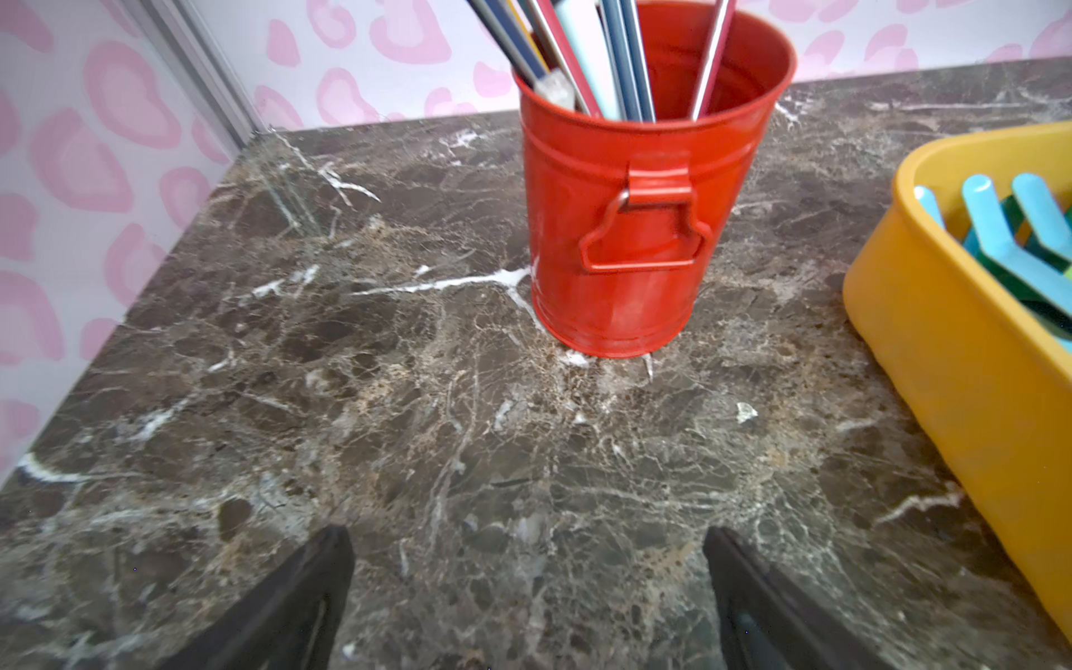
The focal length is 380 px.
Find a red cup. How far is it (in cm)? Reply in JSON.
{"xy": [631, 187], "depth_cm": 11.4}
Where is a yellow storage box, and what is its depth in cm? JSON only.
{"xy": [955, 359], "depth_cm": 14.2}
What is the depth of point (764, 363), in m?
0.188
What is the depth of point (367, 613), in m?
0.144
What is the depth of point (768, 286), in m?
0.214
